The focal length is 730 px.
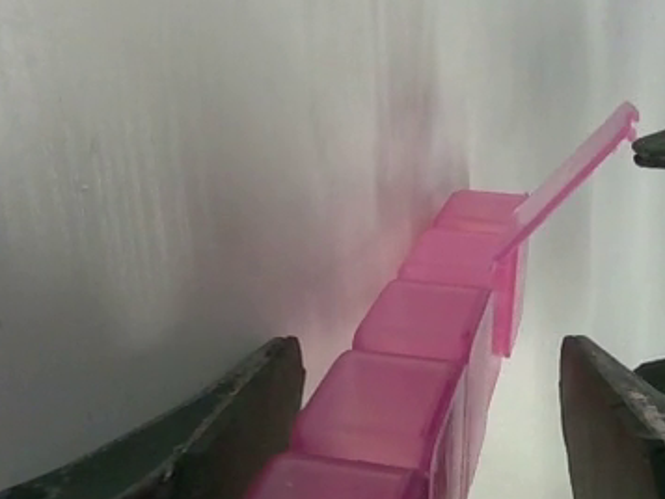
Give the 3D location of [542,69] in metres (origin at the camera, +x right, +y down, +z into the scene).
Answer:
(0.074, -0.063, 0.248)

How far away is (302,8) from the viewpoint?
0.481 feet

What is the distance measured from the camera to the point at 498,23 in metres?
0.216

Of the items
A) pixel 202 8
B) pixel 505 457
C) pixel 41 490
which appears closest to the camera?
pixel 41 490

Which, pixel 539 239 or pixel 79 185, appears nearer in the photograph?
pixel 79 185

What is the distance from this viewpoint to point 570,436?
12.8 cm

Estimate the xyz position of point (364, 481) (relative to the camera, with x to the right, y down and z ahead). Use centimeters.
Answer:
(0.4, 3.0, 9.2)

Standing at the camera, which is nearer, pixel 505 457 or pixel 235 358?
pixel 235 358

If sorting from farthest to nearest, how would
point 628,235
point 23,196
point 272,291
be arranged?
1. point 628,235
2. point 272,291
3. point 23,196

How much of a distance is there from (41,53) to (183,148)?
27 mm

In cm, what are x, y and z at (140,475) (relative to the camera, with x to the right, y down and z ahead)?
(-2.1, 2.5, 8.5)

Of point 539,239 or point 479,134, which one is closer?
point 479,134

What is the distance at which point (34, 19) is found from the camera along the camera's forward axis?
0.104 meters

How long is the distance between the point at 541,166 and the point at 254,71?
0.148 m

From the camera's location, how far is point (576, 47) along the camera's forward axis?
0.899 feet

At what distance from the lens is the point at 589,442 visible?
4.40 inches

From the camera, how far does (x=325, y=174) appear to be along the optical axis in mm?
157

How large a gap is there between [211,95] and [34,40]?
0.032 metres

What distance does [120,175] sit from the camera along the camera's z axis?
0.117m

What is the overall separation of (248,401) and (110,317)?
0.026 m

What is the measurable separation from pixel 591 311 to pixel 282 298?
0.715 ft

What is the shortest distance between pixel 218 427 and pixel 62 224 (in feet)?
0.123

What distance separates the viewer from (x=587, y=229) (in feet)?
1.015
